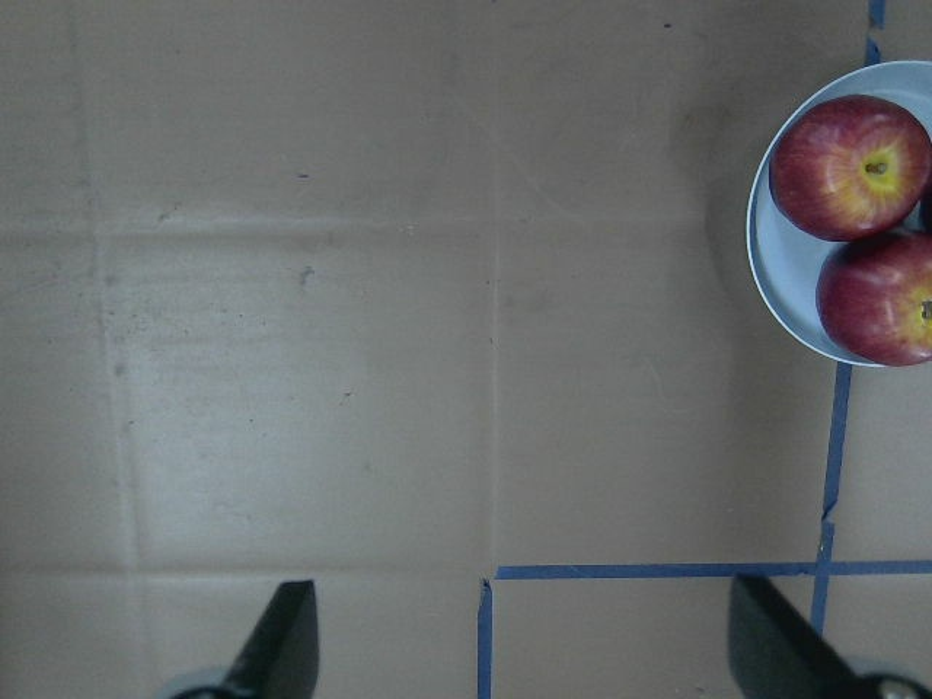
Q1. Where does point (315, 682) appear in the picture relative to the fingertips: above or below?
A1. below

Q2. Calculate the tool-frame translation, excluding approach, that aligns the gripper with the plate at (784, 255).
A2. 18.7 centimeters right / 8.7 centimeters up

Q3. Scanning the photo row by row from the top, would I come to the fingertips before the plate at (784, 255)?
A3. no

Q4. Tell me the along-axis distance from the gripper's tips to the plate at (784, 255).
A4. about 28.1 centimeters

